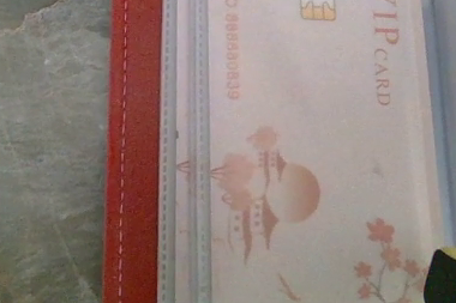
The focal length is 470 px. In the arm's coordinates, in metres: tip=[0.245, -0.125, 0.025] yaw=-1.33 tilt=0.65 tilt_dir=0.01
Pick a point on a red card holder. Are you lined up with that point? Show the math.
Red card holder: pixel (133, 171)
Where the gripper would land if lowered straight down: (188, 269)
Error right in the picture ≈ -0.011 m
Error up in the picture ≈ 0.020 m
Picture right, in the arm's axes = (cos(yaw), sin(yaw)) = (cos(-1.33), sin(-1.33)) = (0.238, -0.971)
Picture up, in the arm's axes = (-sin(yaw), cos(yaw)) = (0.971, 0.238)
Move = error right · picture right + error up · picture up = -0.011 · (0.238, -0.971) + 0.020 · (0.971, 0.238) = (0.017, 0.015) m
Goal = tip + move = (0.245, -0.125) + (0.017, 0.015) = (0.262, -0.110) m
Length of the move = √(0.017² + 0.015²) = 0.023 m
Lined up (within 0.02 m)? 0.023 ≥ 0.02, so no
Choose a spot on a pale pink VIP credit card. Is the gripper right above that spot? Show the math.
Pale pink VIP credit card: pixel (319, 135)
Where the gripper would land if lowered straight down: (188, 269)
Error right in the picture ≈ 0.029 m
Error up in the picture ≈ 0.028 m
Picture right, in the arm's axes = (cos(yaw), sin(yaw)) = (cos(-1.33), sin(-1.33)) = (0.238, -0.971)
Picture up, in the arm's axes = (-sin(yaw), cos(yaw)) = (0.971, 0.238)
Move = error right · picture right + error up · picture up = 0.029 · (0.238, -0.971) + 0.028 · (0.971, 0.238) = (0.034, -0.021) m
Goal = tip + move = (0.245, -0.125) + (0.034, -0.021) = (0.279, -0.146) m
Length of the move = √(0.034² + (-0.021)²) = 0.040 m
Lined up (within 0.02 m)? 0.040 ≥ 0.02, so no
